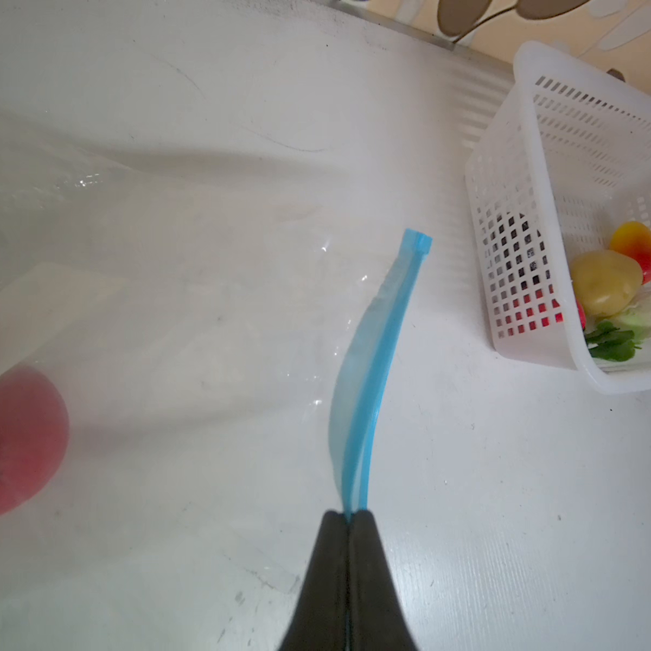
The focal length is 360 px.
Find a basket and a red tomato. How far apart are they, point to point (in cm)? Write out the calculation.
Basket: at (586, 159), depth: about 42.3 cm
Red tomato: at (15, 437), depth: about 18.7 cm
Offset across the image: about 50.8 cm
Depth offset = 42.3 - 18.7 = 23.6 cm
Straight-line distance = sqrt(offset across the image^2 + depth offset^2) = sqrt(50.8^2 + 23.6^2) = 56.0 cm
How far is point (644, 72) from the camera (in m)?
0.560
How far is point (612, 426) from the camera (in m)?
0.413
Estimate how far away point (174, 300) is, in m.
0.233
